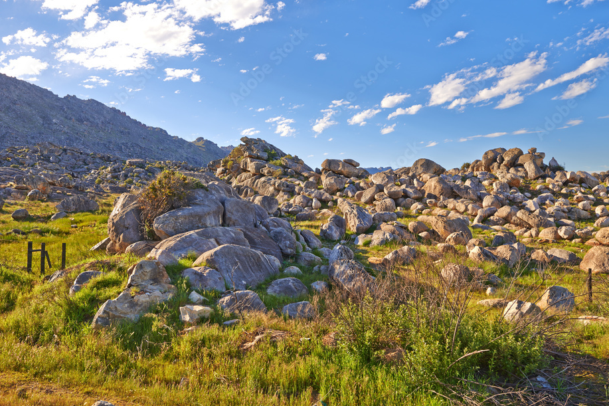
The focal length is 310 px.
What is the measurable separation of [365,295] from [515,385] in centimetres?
298

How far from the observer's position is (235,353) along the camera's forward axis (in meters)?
6.05

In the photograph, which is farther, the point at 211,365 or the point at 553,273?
the point at 553,273

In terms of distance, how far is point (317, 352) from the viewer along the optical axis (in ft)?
20.2

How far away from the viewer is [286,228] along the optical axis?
19.0m

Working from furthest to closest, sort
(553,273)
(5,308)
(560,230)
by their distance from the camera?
(560,230) > (553,273) > (5,308)

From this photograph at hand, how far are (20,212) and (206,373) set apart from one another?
84.4ft

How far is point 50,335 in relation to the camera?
6608 millimetres

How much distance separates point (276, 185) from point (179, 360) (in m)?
35.3

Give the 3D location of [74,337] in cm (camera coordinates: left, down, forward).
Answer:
(472, 276, 637)

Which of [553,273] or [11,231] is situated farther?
[11,231]

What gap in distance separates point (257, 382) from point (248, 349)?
1.09 metres

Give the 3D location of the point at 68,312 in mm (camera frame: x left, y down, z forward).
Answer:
(5591, 2594, 7319)

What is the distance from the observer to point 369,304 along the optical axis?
6387mm

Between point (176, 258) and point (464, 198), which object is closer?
point (176, 258)

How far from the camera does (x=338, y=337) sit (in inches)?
245

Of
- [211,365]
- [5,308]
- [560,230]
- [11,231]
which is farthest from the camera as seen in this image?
[560,230]

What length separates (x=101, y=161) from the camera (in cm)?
7801

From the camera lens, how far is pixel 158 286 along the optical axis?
8.27m

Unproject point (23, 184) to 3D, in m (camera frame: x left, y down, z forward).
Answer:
(32.70, -2.16, 35.95)

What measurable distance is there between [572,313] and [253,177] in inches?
1556

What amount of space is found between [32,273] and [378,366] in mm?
12080

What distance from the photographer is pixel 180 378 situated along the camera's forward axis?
5393mm
